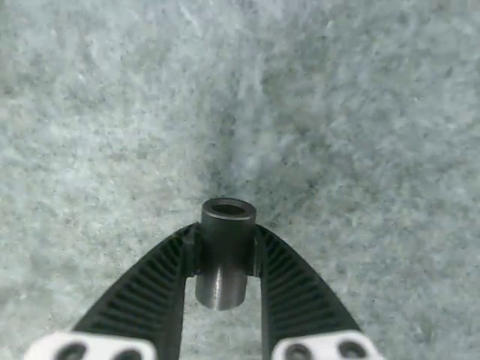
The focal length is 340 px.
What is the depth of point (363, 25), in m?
0.119
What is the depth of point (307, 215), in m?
0.134
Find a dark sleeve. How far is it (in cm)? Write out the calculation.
Location: (227, 228)
Opposite edges: (222, 309), (232, 199)
Apparent span = sqrt((232 - 222)^2 + (309 - 199)^2) = 110 px
Real span ≈ 3.8 cm
Depth = focal length * real span / apparent span = 340 * 3.8 / 110 = 11.7 cm
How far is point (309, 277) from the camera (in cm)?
9.7
